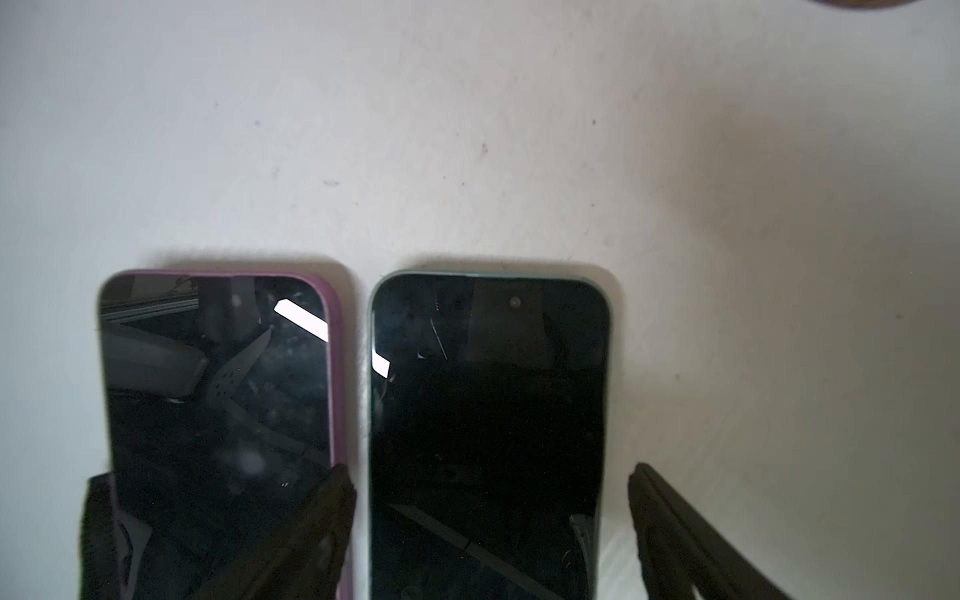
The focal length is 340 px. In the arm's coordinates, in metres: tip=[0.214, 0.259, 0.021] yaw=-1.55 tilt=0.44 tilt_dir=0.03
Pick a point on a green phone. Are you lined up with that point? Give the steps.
Green phone: pixel (489, 415)
Where the gripper would land: (488, 468)
Error right in the image ~ 0.000 m
Error up in the image ~ 0.016 m
Image right, in the arm's axes = (cos(yaw), sin(yaw)) = (cos(-1.55), sin(-1.55)) = (0.021, -1.000)
Image up, in the arm's axes = (-sin(yaw), cos(yaw)) = (1.000, 0.021)
Move = error right * image right + error up * image up = 0.000 * (0.021, -1.000) + 0.016 * (1.000, 0.021) = (0.016, 0.000) m
Goal = tip + move = (0.214, 0.259) + (0.016, 0.000) = (0.230, 0.259) m
Length of the move = sqrt(0.016**2 + 0.000**2) = 0.016 m
Lined up (within 0.02 m)? 0.016 < 0.02, so yes
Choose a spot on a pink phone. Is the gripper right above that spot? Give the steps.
Pink phone: pixel (218, 415)
Where the gripper would land: (488, 468)
Error right in the image ~ -0.084 m
Error up in the image ~ 0.015 m
Image right, in the arm's axes = (cos(yaw), sin(yaw)) = (cos(-1.55), sin(-1.55)) = (0.021, -1.000)
Image up, in the arm's axes = (-sin(yaw), cos(yaw)) = (1.000, 0.021)
Move = error right * image right + error up * image up = -0.084 * (0.021, -1.000) + 0.015 * (1.000, 0.021) = (0.013, 0.084) m
Goal = tip + move = (0.214, 0.259) + (0.013, 0.084) = (0.227, 0.343) m
Length of the move = sqrt(0.013**2 + 0.084**2) = 0.085 m
Lined up (within 0.02 m)? 0.085 >= 0.02, so no
